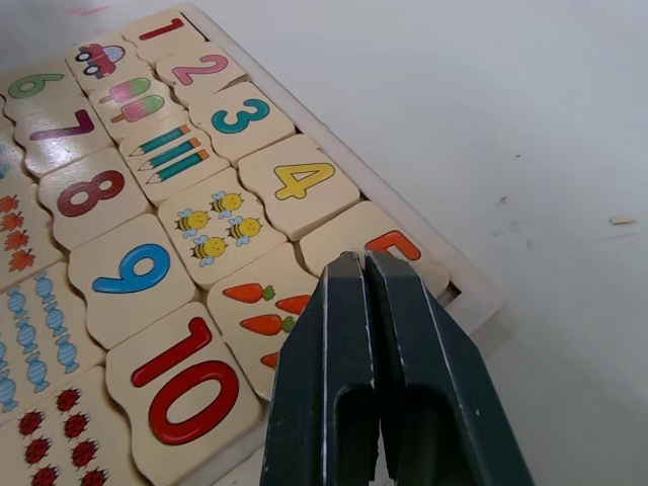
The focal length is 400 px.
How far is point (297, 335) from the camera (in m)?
0.073
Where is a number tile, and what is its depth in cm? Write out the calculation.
Position in the image: (187, 417)
Endpoints: (131, 423), (236, 362)
Size in pixels = √((236 - 131)² + (423 - 362)²) = 121 px
Actual size ≈ 2.6 cm
Depth = focal length × actual size / size in pixels = 400 × 2.6 / 121 = 8.6 cm
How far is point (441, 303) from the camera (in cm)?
10.4
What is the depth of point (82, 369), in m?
0.096
